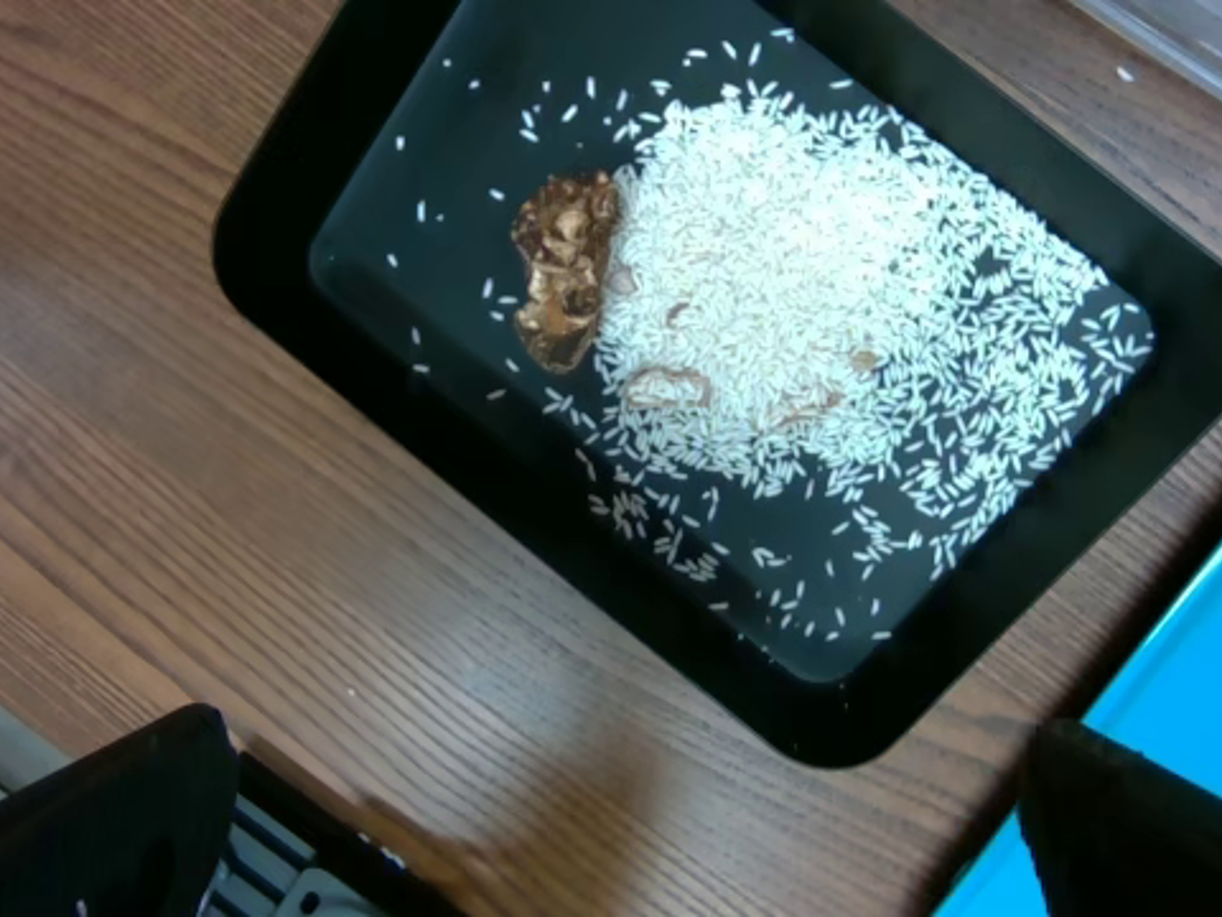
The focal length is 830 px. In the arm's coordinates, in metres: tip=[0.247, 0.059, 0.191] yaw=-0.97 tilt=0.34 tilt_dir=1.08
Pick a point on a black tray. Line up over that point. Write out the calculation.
Black tray: pixel (828, 699)
Where the gripper would land: (720, 477)
Error right in the picture ~ 0.040 m
Error up in the picture ~ -0.076 m
Picture right, in the arm's axes = (cos(yaw), sin(yaw)) = (cos(-0.97), sin(-0.97)) = (0.565, -0.825)
Picture up, in the arm's axes = (-sin(yaw), cos(yaw)) = (0.825, 0.565)
Move = error right * picture right + error up * picture up = 0.040 * (0.565, -0.825) + (-0.076) * (0.825, 0.565) = (-0.040, -0.076) m
New position = tip + move = (0.247, 0.059) + (-0.040, -0.076) = (0.207, -0.017) m
Distance to move = sqrt((-0.040)**2 + (-0.076)**2) = 0.086 m
Lined up to begin with (within 0.02 m)? 0.086 >= 0.02, so no
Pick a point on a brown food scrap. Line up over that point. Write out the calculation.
Brown food scrap: pixel (563, 230)
Where the gripper would land: (720, 477)
Error right in the picture ~ -0.049 m
Error up in the picture ~ 0.079 m
Picture right, in the arm's axes = (cos(yaw), sin(yaw)) = (cos(-0.97), sin(-0.97)) = (0.565, -0.825)
Picture up, in the arm's axes = (-sin(yaw), cos(yaw)) = (0.825, 0.565)
Move = error right * picture right + error up * picture up = -0.049 * (0.565, -0.825) + 0.079 * (0.825, 0.565) = (0.037, 0.085) m
New position = tip + move = (0.247, 0.059) + (0.037, 0.085) = (0.284, 0.144) m
Distance to move = sqrt(0.037**2 + 0.085**2) = 0.093 m
Lined up to begin with (within 0.02 m)? 0.093 >= 0.02, so no
